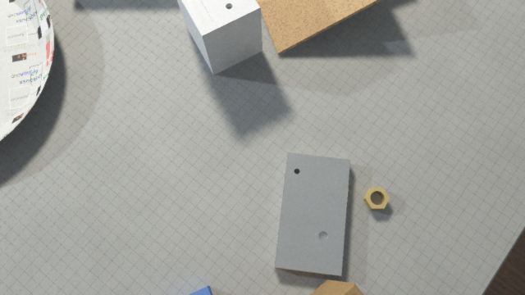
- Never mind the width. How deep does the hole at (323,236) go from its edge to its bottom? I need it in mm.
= 3
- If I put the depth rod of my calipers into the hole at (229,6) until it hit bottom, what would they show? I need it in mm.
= 5
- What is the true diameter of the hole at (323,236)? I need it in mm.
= 8
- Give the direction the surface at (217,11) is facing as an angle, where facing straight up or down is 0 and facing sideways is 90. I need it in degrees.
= 0
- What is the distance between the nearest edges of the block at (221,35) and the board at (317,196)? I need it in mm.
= 110
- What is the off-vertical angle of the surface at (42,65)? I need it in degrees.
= 52
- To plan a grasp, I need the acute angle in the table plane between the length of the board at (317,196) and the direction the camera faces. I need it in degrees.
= 12
